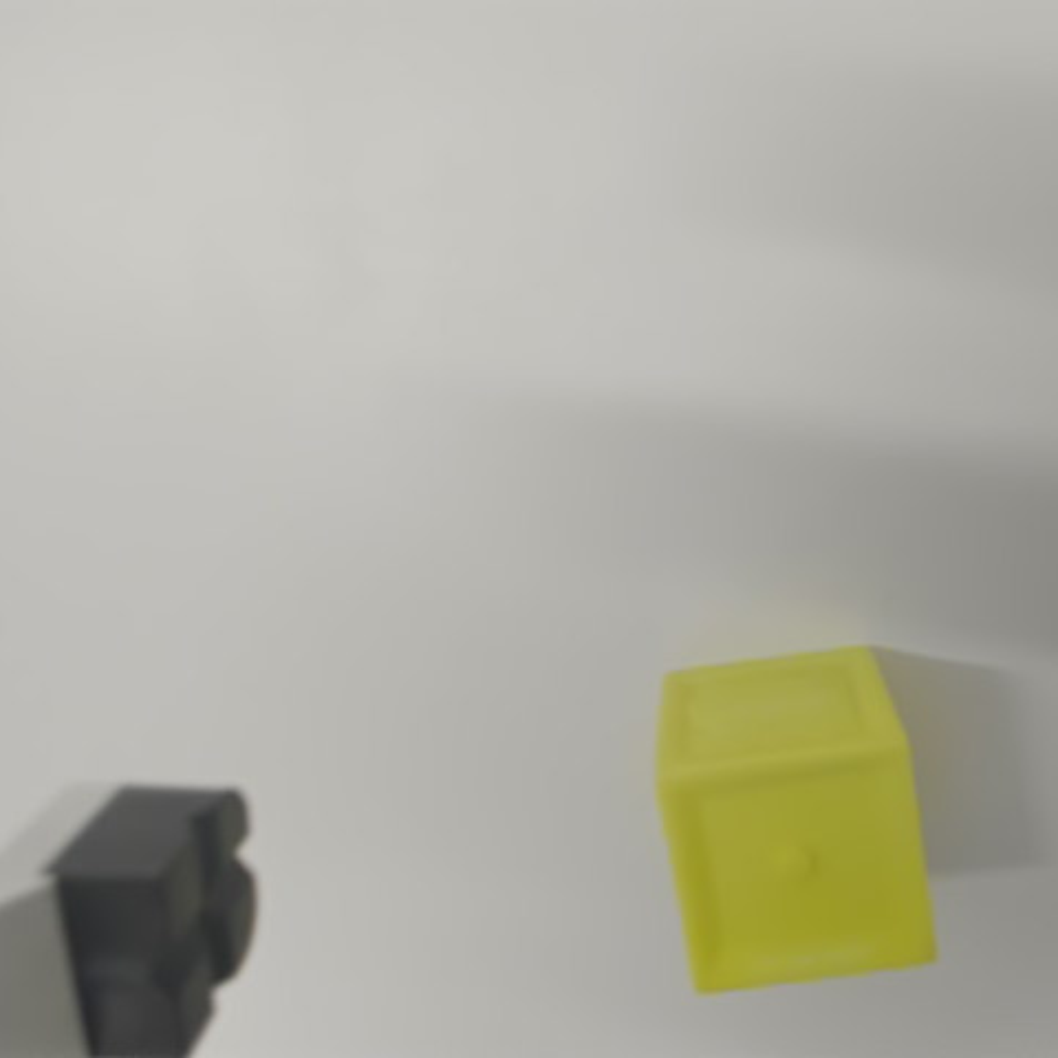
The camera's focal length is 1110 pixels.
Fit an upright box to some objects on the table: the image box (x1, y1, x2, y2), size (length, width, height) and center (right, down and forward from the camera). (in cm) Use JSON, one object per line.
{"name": "yellow cube", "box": [657, 648, 937, 992], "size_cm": [5.6, 5.3, 5.5], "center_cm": [6.1, 6.4, 25.5]}

